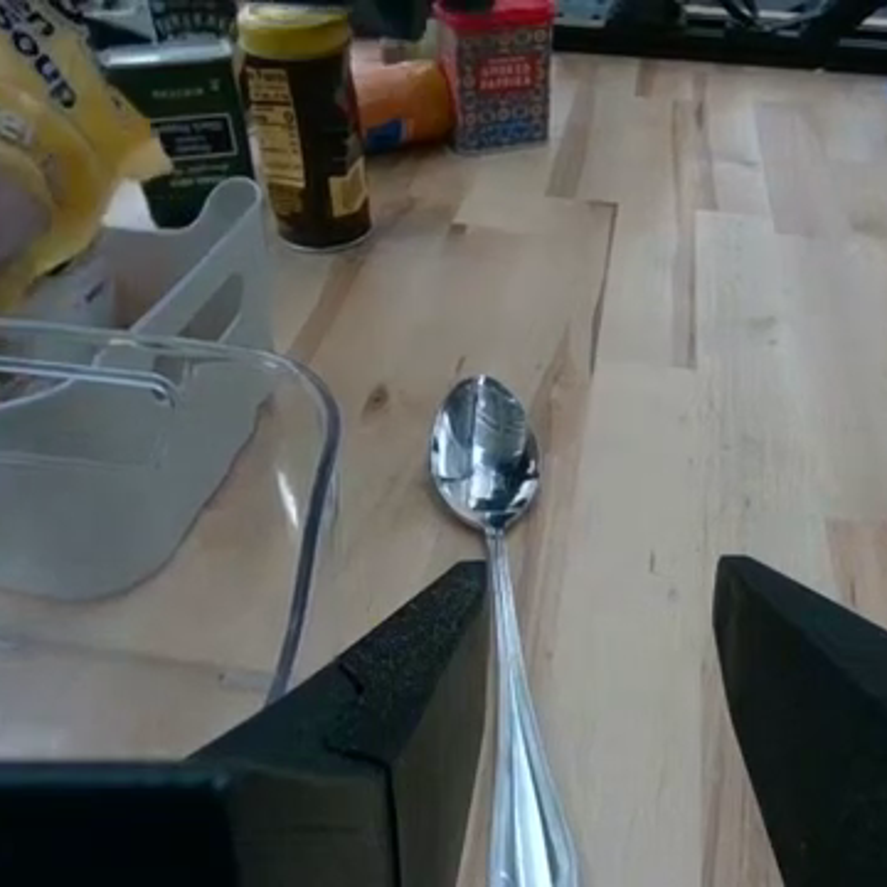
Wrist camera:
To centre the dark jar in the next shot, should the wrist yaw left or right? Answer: left
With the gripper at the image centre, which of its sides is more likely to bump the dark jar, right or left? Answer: left
